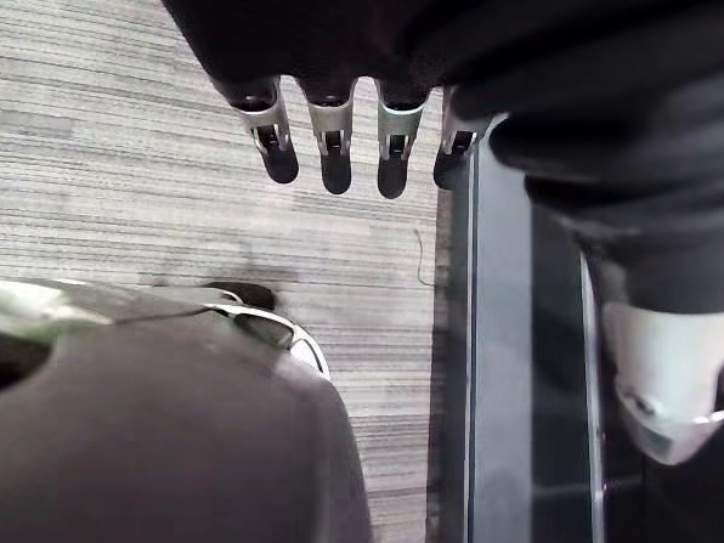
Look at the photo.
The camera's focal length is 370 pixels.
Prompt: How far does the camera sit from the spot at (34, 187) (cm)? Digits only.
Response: 55.8

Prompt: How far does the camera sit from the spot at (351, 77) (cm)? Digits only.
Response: 8.2

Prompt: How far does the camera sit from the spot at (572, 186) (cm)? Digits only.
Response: 7.0

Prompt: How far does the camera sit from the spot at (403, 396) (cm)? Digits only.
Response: 64.9

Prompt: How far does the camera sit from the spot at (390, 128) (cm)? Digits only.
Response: 13.4

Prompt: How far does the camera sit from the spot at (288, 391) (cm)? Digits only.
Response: 15.8

